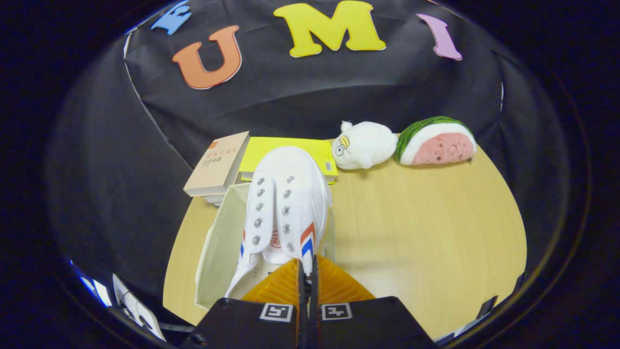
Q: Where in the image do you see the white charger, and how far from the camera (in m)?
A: I don't see any white charger in this image.
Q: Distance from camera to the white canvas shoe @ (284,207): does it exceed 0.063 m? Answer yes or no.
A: yes
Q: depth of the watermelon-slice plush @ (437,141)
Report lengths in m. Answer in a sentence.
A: It's about 0.385 m away.
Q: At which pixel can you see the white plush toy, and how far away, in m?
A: (364,145), 0.442 m
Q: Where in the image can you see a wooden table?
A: (423,240)
